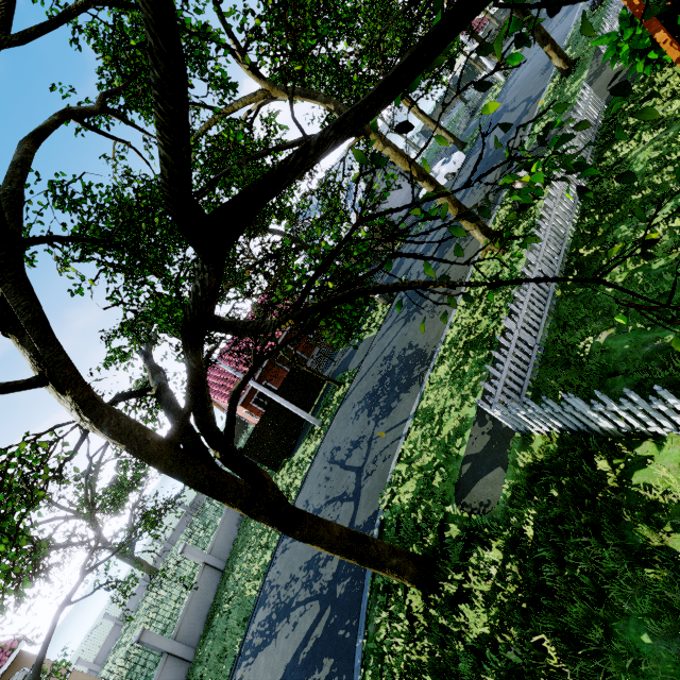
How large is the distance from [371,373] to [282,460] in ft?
26.3

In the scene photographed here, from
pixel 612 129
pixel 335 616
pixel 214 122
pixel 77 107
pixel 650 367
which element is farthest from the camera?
pixel 214 122

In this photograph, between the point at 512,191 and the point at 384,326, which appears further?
the point at 384,326

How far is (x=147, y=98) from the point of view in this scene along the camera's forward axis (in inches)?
436

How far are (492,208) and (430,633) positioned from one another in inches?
604

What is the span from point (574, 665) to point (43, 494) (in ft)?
26.1

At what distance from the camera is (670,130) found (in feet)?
25.7

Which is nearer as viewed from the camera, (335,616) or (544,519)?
(544,519)

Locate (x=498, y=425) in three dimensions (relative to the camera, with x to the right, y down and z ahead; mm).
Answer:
(3387, 1824, 7250)

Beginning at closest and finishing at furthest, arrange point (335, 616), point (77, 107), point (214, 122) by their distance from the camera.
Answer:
point (77, 107), point (335, 616), point (214, 122)

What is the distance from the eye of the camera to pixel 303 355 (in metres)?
27.4

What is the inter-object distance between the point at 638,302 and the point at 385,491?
7.18 m

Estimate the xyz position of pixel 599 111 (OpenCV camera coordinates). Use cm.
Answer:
(840, -741, 1100)

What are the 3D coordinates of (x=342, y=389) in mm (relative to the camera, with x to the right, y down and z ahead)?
(144, 2684, 18469)

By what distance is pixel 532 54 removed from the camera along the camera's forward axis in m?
27.1

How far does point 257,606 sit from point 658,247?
51.0ft

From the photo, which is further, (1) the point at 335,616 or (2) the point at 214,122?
(2) the point at 214,122

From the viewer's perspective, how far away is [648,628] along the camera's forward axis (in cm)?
353

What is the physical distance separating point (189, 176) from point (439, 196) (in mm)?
1848

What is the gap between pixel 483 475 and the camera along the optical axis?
6.88 meters

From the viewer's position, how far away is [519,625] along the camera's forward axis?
15.1 feet

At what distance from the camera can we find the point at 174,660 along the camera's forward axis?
14.0 metres

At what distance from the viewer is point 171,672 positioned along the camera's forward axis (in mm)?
13641
